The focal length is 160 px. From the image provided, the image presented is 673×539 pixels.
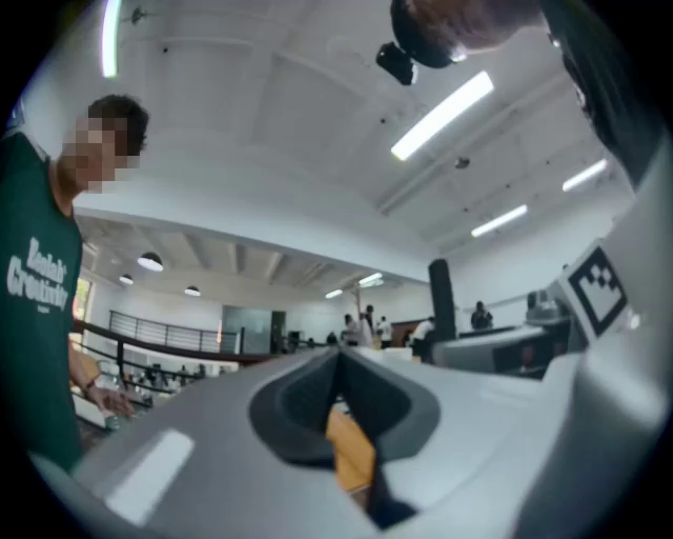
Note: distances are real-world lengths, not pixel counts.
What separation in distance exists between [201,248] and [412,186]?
6229 mm

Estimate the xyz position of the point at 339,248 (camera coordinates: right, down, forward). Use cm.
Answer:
(2.2, -28.1, 212.2)

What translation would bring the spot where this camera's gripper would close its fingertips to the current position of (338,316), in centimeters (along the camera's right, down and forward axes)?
(2.1, 215.8, 719.9)

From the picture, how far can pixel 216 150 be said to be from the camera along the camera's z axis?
1.557 metres

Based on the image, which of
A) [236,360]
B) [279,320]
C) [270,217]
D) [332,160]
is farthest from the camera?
[279,320]

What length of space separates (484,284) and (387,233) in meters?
3.339

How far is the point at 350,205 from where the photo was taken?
2.592 meters

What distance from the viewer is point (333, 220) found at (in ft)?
7.421

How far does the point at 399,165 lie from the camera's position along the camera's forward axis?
227.0 centimetres

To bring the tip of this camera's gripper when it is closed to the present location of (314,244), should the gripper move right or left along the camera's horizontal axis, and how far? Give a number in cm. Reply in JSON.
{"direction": "left", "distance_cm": 28.7}

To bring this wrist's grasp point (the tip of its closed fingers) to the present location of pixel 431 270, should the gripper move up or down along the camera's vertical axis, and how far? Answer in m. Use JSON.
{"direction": "up", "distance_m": 0.053}

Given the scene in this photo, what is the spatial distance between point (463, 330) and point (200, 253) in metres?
8.547

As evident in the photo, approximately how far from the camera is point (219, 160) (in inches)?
61.15

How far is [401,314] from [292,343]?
150.49 inches

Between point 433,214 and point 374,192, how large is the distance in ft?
5.209

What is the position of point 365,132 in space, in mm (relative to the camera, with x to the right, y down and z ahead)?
(394, -1944, 1801)

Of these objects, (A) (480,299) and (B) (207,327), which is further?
(B) (207,327)

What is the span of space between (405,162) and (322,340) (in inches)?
266.28

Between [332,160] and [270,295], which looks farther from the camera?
[270,295]

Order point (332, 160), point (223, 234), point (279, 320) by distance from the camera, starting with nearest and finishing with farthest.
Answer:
point (223, 234), point (332, 160), point (279, 320)

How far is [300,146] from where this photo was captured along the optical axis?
2.000 m

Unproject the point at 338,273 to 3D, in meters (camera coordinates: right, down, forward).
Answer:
(0.023, 0.133, 6.021)

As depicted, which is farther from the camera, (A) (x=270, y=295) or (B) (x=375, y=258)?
(A) (x=270, y=295)

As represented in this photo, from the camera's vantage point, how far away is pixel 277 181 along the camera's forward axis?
1.948 metres

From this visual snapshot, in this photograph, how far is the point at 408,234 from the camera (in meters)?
3.413

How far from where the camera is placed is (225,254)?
471.7 cm

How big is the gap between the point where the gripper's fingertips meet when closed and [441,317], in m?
0.101
